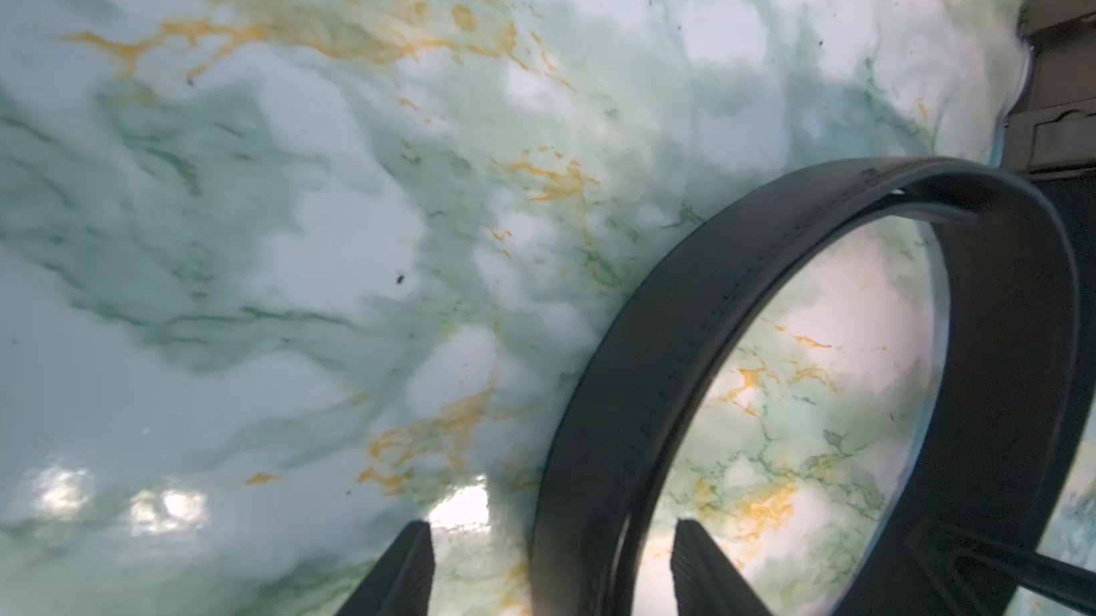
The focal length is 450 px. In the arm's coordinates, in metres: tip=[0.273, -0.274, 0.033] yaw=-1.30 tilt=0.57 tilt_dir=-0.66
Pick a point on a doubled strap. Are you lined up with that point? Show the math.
Doubled strap: at (987, 477)
Spot straight below the gripper: (506, 500)
Error right in the image: about 0.199 m
Error up in the image: about -0.031 m (as if seen from straight overhead; perspective puts the point's pixel above the landing spot)
Image right, in the arm's axes = (cos(yaw), sin(yaw)) = (cos(-1.30), sin(-1.30)) = (0.267, -0.964)
Image up, in the arm's axes = (-sin(yaw), cos(yaw)) = (0.964, 0.267)
Move = error right * image right + error up * image up = 0.199 * (0.267, -0.964) + (-0.031) * (0.964, 0.267) = (0.023, -0.200) m
New position = tip + move = (0.273, -0.274) + (0.023, -0.200) = (0.296, -0.474) m
Distance to move = sqrt(0.023^2 + (-0.200)^2) = 0.201 m
Lined up (within 0.02 m)? 0.201 >= 0.02, so no
